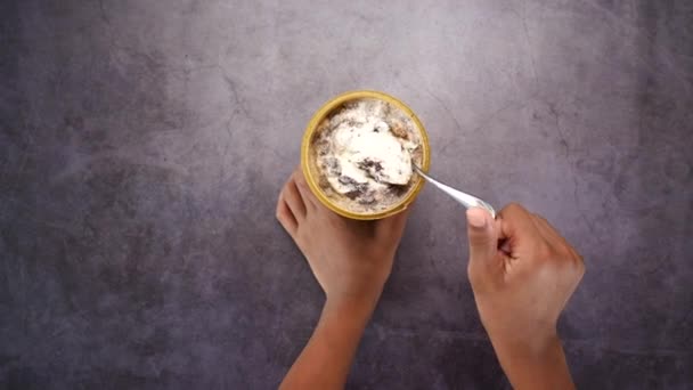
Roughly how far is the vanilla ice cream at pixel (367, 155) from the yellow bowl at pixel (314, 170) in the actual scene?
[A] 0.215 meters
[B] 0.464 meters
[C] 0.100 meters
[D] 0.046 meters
D
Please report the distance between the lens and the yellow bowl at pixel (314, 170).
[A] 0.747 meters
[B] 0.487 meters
B
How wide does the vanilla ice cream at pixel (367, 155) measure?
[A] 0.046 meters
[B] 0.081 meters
B
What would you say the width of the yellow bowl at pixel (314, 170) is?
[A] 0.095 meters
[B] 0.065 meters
A
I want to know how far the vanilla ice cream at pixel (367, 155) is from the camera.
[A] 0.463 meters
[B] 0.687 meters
A
